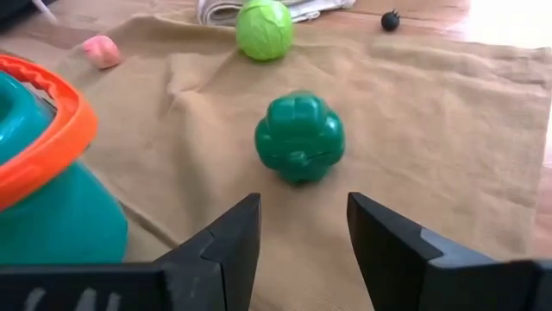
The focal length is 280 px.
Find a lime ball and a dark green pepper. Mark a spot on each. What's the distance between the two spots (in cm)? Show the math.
Lime ball: pixel (264, 28), depth ≈ 22.0 cm
Dark green pepper: pixel (300, 137), depth ≈ 13.7 cm
Gap across the image ≈ 9.4 cm
Depth gap = 22.0 − 13.7 = 8.3 cm
Straight-line distance = √(gap across the image² + depth gap²) = √(9.4² + 8.3²) = 12.5 cm
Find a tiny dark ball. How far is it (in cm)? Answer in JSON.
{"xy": [390, 20], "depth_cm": 23.5}
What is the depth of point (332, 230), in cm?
14.5
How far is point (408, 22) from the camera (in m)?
0.243
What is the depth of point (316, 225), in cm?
14.8
